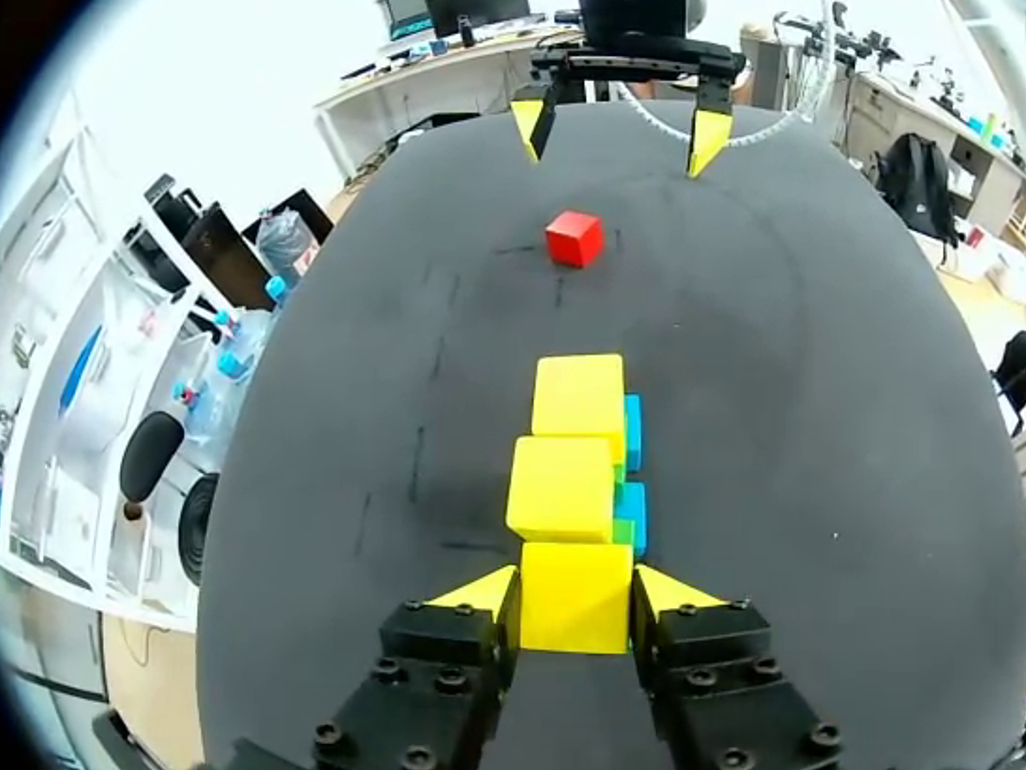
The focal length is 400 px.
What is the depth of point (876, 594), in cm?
15.8
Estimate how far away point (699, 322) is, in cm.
25.1
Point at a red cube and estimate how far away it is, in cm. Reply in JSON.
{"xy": [575, 233], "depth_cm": 26.3}
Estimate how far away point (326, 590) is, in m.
0.194
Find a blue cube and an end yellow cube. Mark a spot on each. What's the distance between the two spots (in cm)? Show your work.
Blue cube: at (628, 496), depth ≈ 17.4 cm
End yellow cube: at (579, 389), depth ≈ 13.3 cm
Difference in the image plane ≈ 5.0 cm
Depth difference = 17.4 - 13.3 = 4.1 cm
Distance = √(difference in the image plane² + depth difference²) = √(5.0² + 4.1²) = 6.5 cm
